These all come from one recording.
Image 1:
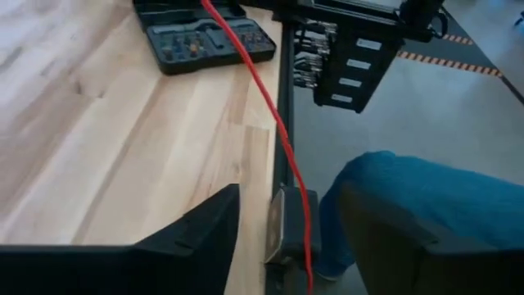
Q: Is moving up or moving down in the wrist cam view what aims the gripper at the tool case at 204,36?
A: As shown by the wrist cam, the gripper reaches the tool case at 204,36 in aim by moving up.
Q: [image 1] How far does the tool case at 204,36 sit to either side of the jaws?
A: Taken left-right from the claw, the tool case at 204,36 is located 8.9 cm left.
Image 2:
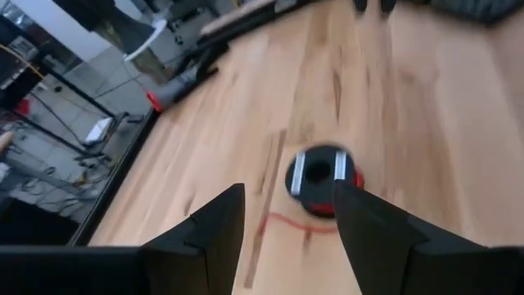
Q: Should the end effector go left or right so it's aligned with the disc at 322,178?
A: With the gripper as reference, the disc at 322,178 sits to the right.
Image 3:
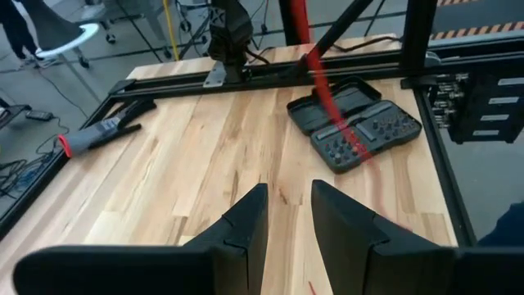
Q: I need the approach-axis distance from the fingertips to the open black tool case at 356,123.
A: The fingertips would come level with the open black tool case at 356,123 after a forward move of 33.5 cm.
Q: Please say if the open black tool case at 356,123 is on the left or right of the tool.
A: Horizontally, the open black tool case at 356,123 is offset from the gripper to the right.
